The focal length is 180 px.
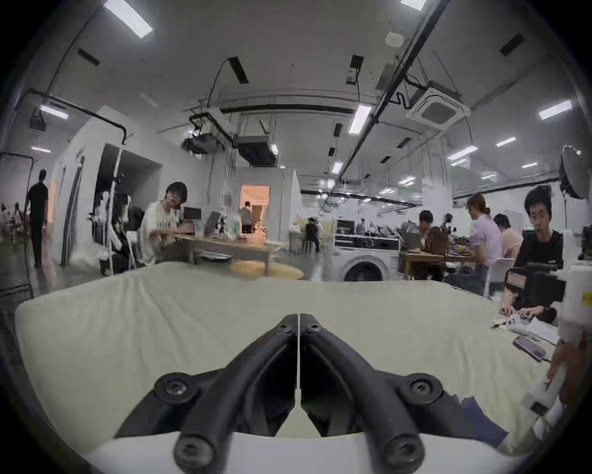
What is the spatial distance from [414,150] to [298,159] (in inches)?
208.25

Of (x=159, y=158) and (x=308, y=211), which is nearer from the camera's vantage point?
(x=159, y=158)

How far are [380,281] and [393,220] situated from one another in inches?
312.25

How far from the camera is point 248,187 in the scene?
21.511 feet

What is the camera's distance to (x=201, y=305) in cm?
52.1

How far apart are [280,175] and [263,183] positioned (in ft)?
2.36

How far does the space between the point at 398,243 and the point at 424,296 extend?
26.30 inches

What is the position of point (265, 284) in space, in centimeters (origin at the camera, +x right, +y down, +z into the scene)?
(-16.2, 24.4, 87.9)

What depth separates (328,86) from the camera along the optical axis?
3.28 m

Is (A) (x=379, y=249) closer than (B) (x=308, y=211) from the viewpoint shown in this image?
Yes

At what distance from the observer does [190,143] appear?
4.50 meters

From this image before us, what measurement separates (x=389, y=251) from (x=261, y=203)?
5.98 m

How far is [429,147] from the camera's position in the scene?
16.524ft

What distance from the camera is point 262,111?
540.4 centimetres

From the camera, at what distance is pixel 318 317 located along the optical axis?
55.5 cm

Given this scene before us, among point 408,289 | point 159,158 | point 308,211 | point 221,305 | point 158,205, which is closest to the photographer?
point 221,305

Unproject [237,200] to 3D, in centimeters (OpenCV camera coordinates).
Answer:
(-219.8, -139.4, 628.7)

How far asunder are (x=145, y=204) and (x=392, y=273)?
18.505ft

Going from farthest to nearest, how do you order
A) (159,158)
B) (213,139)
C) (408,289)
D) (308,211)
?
(308,211) → (213,139) → (159,158) → (408,289)

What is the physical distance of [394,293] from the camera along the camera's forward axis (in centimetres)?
81.3

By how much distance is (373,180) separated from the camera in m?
8.19

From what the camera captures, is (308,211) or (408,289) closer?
(408,289)

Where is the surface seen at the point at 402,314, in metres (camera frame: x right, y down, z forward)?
(0.411, 0.300, 0.559)
